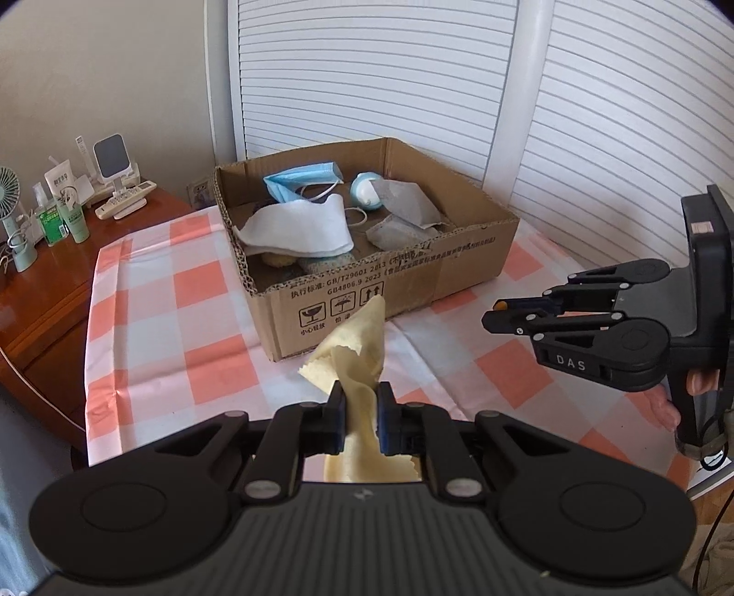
[request] Tell me the distance from the viewpoint to the point at column 135, row 331. (Unit: centimetres)
[reply] 27.4 cm.
[request] Which is closest to the camera between the point at column 500, row 437 and the point at column 540, row 344?
[reply] The point at column 500, row 437.
[request] How far does the point at column 368, row 194 lie from the point of view of this shot? (Unit: centimetres)
[reply] 37.6 cm.
[request] how far away is the point at column 361, row 51 from the camera in this shot
(Unit: centimetres)
[reply] 52.4 cm.
[request] If I'm looking through this camera, how far away is the point at column 564, row 389? (Unit: centimetres)
[reply] 25.7 cm.
[request] Where along the depth axis is the point at column 399, row 263, counting from the camera? (Unit: centimetres)
[reply] 25.4 cm.
